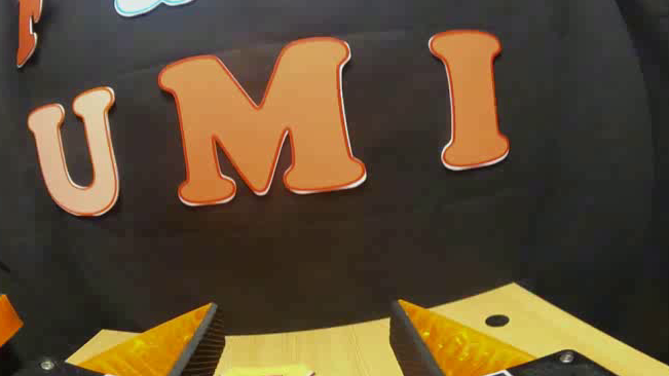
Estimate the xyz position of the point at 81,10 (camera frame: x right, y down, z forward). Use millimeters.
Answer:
(-565, -450, 474)

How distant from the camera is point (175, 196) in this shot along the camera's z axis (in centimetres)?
58.6

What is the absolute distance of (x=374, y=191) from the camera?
62.3 cm

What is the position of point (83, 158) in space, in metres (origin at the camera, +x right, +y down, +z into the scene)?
(-0.526, -0.060, 0.547)

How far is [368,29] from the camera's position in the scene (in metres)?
0.552

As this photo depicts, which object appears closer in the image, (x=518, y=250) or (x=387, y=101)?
(x=387, y=101)

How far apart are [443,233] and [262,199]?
377mm

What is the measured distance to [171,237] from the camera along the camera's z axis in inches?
23.82

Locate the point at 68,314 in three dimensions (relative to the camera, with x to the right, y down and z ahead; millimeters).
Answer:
(-674, 402, 589)

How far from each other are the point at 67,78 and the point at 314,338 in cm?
85.3

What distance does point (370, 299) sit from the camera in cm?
68.3

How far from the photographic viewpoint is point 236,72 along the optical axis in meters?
0.547

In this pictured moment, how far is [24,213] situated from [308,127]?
0.716 meters

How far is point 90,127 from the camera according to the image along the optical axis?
533 millimetres

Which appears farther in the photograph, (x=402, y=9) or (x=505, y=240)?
(x=505, y=240)

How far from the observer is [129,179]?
0.568 metres

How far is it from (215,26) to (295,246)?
50.9 centimetres

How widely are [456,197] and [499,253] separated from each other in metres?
0.212

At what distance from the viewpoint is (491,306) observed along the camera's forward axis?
654 mm

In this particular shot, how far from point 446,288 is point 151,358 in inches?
28.25
